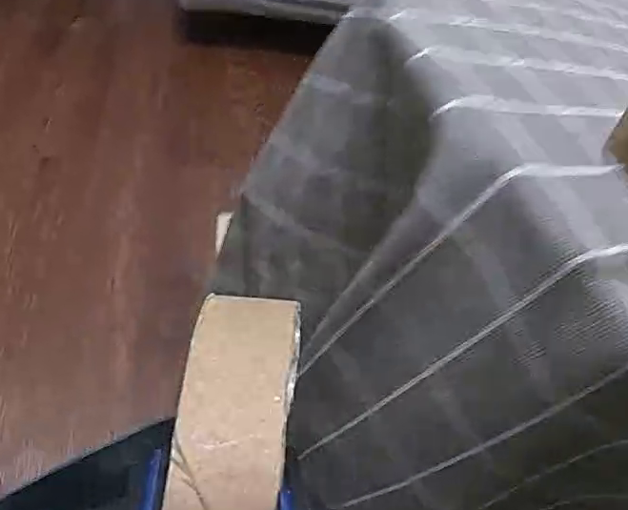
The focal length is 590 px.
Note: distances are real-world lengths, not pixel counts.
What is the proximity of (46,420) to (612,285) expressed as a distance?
1.999 feet

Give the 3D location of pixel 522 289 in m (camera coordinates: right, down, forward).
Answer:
(0.062, 0.009, 0.165)

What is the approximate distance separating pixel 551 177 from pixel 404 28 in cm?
8.9

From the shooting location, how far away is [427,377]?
0.655 ft

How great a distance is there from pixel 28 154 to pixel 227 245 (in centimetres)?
59.3

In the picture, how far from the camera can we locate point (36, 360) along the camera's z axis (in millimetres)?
633

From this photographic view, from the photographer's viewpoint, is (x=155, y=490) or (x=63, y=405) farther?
(x=63, y=405)

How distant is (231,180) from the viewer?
907mm

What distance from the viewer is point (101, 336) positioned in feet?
2.226

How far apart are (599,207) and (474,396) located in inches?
2.91

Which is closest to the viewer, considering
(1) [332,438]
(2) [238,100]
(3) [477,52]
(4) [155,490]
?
(4) [155,490]

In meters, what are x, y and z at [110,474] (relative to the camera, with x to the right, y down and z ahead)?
(-0.126, 0.138, 0.333)

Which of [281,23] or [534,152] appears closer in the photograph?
[534,152]

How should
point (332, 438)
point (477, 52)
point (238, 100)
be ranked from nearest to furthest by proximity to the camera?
point (477, 52) < point (332, 438) < point (238, 100)

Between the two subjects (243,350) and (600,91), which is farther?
(600,91)

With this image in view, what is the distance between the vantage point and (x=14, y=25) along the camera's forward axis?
1.115m

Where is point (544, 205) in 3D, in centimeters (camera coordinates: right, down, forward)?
(6.8, -1.6, 16.3)

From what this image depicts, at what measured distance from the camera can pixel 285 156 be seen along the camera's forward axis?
0.329 metres

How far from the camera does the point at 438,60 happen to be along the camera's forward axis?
20.6cm

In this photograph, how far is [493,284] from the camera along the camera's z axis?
17.2cm

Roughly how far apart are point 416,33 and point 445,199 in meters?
0.080

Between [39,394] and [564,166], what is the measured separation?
61.2 cm

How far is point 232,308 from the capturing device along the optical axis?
128mm
